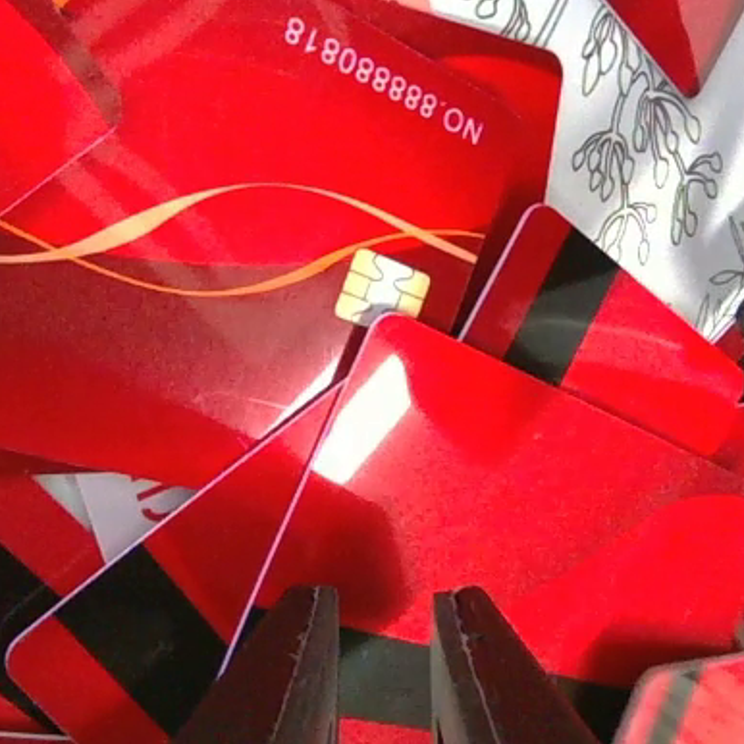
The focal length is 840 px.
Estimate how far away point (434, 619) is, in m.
0.087
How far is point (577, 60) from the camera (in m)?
0.111
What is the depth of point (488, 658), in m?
0.072
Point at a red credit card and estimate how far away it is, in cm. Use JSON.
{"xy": [126, 332], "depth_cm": 8.3}
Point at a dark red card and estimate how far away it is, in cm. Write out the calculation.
Location: (569, 317)
Edges: (586, 398), (642, 286)
Apparent size = √((642 − 586)² + (398 − 286)²) = 125 px
Physical size ≈ 1.8 cm
Distance from the camera = focal length × physical size ÷ apparent size = 840 × 1.8 ÷ 125 = 12.1 cm
